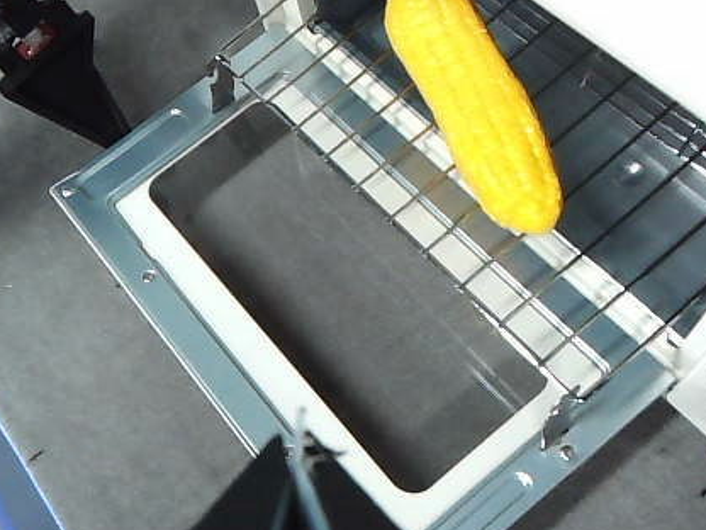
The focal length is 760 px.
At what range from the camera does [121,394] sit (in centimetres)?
40.8

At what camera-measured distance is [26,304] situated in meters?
0.438

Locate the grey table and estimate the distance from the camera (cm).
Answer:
(167, 394), 40.6 cm

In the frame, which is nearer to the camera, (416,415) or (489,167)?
(489,167)

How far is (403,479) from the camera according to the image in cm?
37.5

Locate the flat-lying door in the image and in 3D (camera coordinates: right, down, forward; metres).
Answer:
[301, 265], at (-0.029, 0.000, 0.430)

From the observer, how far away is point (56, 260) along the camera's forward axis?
44.9cm

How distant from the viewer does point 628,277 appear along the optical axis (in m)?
0.395

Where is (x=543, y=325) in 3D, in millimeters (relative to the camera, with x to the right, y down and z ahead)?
(89, 29, 367)

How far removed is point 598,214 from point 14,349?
1.086ft

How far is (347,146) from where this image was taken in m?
0.418

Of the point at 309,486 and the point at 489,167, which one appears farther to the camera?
the point at 489,167

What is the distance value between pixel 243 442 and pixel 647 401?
0.183 metres

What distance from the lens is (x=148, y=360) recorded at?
0.415 metres

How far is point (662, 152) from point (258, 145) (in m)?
0.225

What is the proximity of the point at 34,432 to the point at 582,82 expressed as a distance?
358 mm

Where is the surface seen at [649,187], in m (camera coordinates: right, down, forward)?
(0.153, -0.040, 0.416)

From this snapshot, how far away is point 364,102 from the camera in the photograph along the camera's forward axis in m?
0.416

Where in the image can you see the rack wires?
(589, 311)

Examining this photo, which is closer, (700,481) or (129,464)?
(700,481)

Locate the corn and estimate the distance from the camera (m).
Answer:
(470,95), 0.352 m
